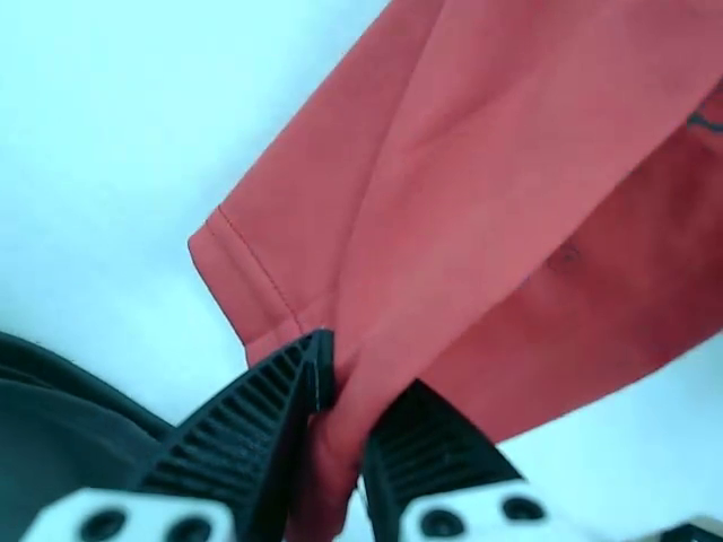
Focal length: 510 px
<question>depth of the black shirt at [45, 395]
Tell me briefly.</question>
<answer>21.6 cm from the camera.</answer>
<question>Can you tell how far pixel [297, 444] is from the camera? Tell me briefly.</question>
<answer>Estimated at 10.9 cm.</answer>
<question>Not the pixel distance, the real one: how far is pixel [216, 177] from the black shirt at [45, 395]? Tell me briefly.</question>
<answer>They're about 12.1 cm apart.</answer>
<question>How much farther into the scene does pixel [682, 463] lie than pixel [236, 305]? Tell me briefly.</question>
<answer>Depth difference is 3.5 cm.</answer>
<question>Let me know the depth of pixel [348, 25]. Tell me briefly.</question>
<answer>About 17.1 cm from the camera.</answer>
